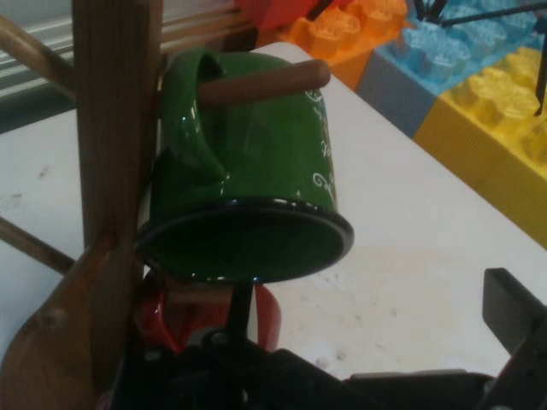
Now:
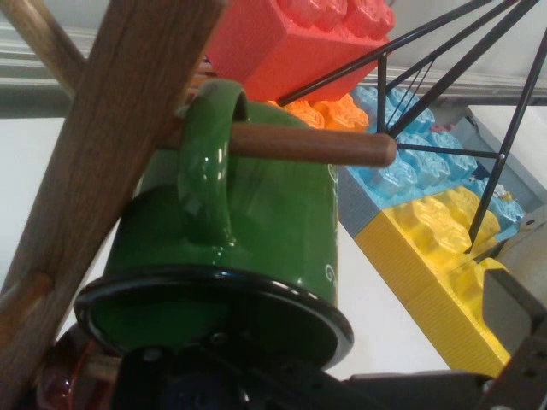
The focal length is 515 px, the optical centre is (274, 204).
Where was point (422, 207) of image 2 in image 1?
[480, 81]
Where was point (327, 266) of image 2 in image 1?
[315, 175]
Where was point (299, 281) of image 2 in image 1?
[290, 194]
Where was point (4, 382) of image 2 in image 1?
[112, 321]
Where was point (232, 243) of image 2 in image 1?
[227, 177]
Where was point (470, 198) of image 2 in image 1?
[533, 57]
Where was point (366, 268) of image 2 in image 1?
[423, 159]
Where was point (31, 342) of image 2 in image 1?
[119, 287]
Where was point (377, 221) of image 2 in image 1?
[436, 108]
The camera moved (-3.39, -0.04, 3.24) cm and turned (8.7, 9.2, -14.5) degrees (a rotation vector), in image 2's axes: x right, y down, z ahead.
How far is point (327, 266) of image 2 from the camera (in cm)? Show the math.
Same point in image 1: (315, 175)
Lens distortion: small
With the camera's turn undone = (315, 175) rotated by (-8.7, -9.2, 14.5) degrees = (229, 253)
Parallax in x = 229 - 327 = -98 px
Pixels from centre = 229 - 274 = -45 px
Depth = (focal length · move right - pixels from centre · move ahead) / parallax = (515 · (-3.39) - (-45) · 3.24) / (-98) = (-1745.85 - (-145.8)) / (-98) = -1600.05 / (-98) = 16.3 cm
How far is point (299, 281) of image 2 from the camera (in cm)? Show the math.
Same point in image 1: (290, 194)
Lens distortion: small
With the camera's turn undone = (290, 194) rotated by (-8.7, -9.2, 14.5) degrees = (199, 266)
Parallax in x = 199 - 299 = -100 px
Pixels from centre = 199 - 274 = -75 px
Depth = (focal length · move right - pixels from centre · move ahead) / parallax = (515 · (-3.39) - (-75) · 3.24) / (-100) = (-1745.85 - (-243)) / (-100) = -1502.85 / (-100) = 15.0 cm
